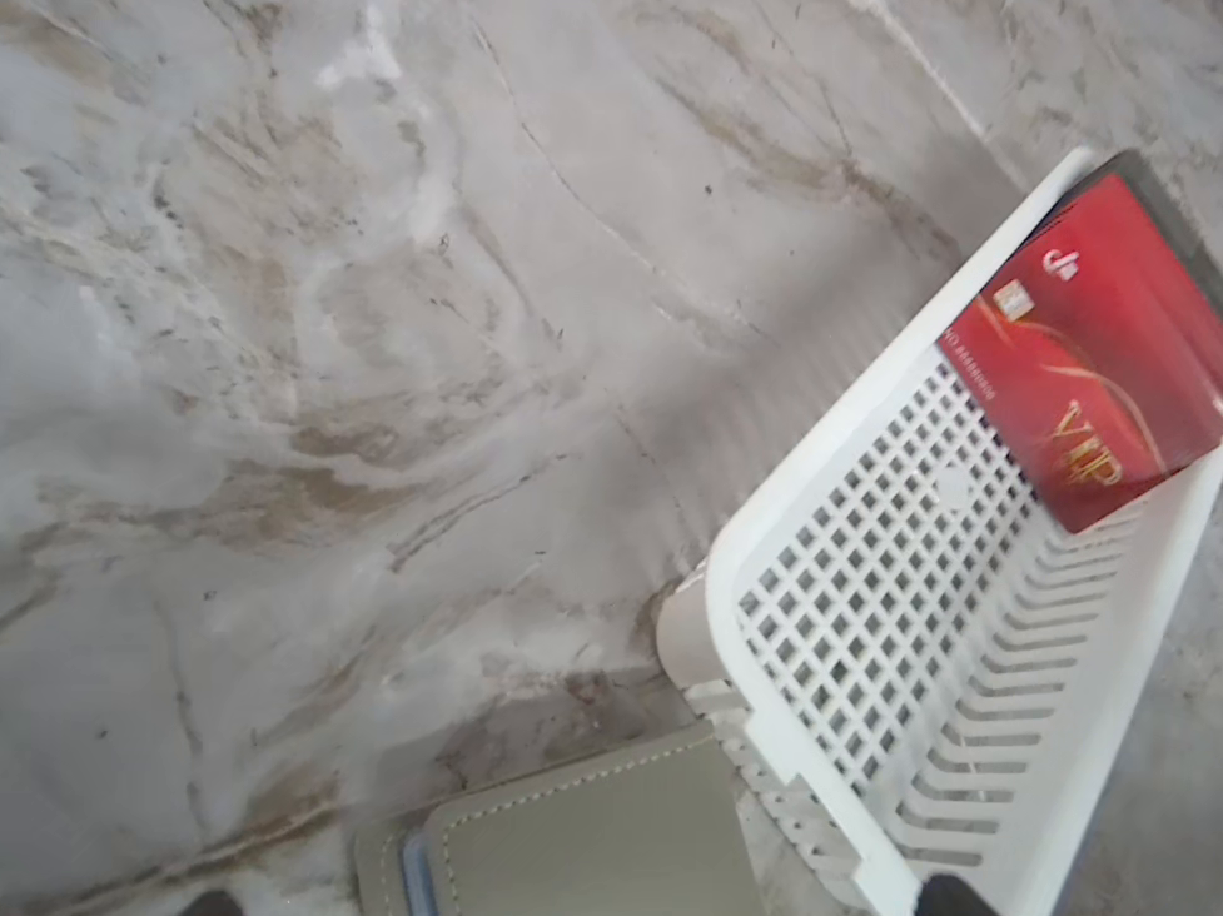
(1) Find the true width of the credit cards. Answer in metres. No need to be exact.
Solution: about 0.09 meters
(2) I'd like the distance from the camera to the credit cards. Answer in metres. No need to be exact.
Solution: about 0.28 meters
